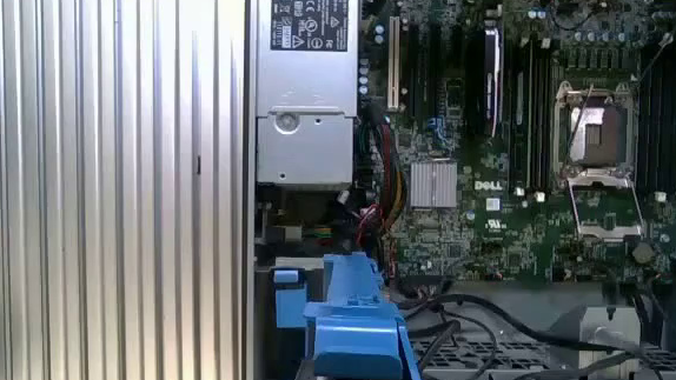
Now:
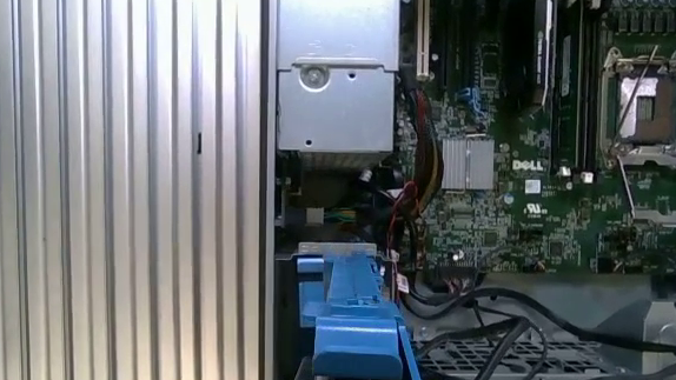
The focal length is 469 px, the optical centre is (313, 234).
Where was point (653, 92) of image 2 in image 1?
[599, 120]
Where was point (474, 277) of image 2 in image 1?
[440, 284]
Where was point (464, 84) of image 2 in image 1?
[431, 114]
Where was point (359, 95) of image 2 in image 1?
[324, 137]
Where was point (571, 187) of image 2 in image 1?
[527, 205]
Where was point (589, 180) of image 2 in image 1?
[541, 199]
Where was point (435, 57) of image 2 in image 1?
[404, 91]
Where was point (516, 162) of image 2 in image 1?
[478, 183]
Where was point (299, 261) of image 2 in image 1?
[276, 273]
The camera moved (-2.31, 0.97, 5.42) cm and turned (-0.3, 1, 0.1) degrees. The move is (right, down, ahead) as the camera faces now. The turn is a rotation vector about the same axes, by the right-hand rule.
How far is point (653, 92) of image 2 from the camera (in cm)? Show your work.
Same point in image 1: (599, 120)
Lens distortion: small
With the camera's turn undone = (599, 120) rotated by (0.3, -1, -0.1) degrees = (588, 118)
Disparity in x = 588 - 653 = -65 px
Pixels from centre = 588 - 313 = 275 px
Depth = (focal length · move right - pixels from centre · move ahead) / disparity = (469 · (-2.31) - 275 · 5.42) / (-65) = (-1083.39 - 1490.5) / (-65) = -2573.89 / (-65) = 39.6 cm
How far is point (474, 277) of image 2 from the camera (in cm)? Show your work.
Same point in image 1: (440, 284)
Lens distortion: small
With the camera's turn undone = (440, 284) rotated by (0.3, -1, -0.1) degrees = (431, 281)
Disparity in x = 431 - 474 = -43 px
Pixels from centre = 431 - 313 = 118 px
Depth = (focal length · move right - pixels from centre · move ahead) / disparity = (469 · (-2.31) - 118 · 5.42) / (-43) = (-1083.39 - 639.56) / (-43) = -1722.95 / (-43) = 40.1 cm
